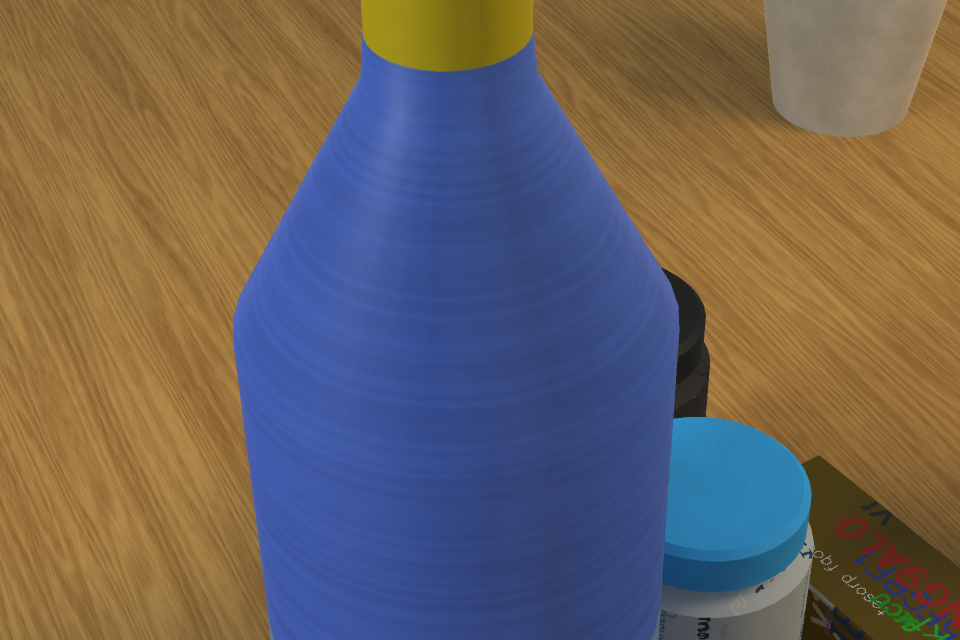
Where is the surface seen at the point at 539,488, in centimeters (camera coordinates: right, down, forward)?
(1.1, 3.1, 32.1)

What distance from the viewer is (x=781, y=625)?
0.464m

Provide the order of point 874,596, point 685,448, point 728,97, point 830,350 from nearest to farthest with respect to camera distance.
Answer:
point 685,448 → point 874,596 → point 830,350 → point 728,97

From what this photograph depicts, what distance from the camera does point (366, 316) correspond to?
1.025 ft

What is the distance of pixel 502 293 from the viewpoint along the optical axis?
0.309 metres

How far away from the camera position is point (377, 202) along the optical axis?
309 mm

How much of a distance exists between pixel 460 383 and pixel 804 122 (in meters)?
0.562

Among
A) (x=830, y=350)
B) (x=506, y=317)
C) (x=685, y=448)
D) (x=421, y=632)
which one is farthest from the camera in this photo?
(x=830, y=350)

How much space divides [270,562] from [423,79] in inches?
4.56

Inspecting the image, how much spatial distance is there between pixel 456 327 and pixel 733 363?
1.336ft

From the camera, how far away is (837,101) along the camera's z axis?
822 millimetres

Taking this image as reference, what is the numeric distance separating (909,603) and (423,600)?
0.259 meters

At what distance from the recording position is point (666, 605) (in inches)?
17.88

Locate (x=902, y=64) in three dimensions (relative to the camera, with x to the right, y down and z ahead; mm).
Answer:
(194, -118, 810)

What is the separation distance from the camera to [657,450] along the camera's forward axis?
0.344 metres

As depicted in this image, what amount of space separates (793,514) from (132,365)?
337mm

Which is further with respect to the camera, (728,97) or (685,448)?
(728,97)

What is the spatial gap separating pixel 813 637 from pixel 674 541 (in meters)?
0.138

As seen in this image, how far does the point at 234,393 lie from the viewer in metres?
0.692

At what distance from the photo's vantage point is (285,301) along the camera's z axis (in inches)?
12.79

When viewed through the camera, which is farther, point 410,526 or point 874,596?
point 874,596

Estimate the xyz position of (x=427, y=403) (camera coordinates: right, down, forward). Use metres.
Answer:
(-0.009, 0.015, 0.312)

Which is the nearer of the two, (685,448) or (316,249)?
(316,249)
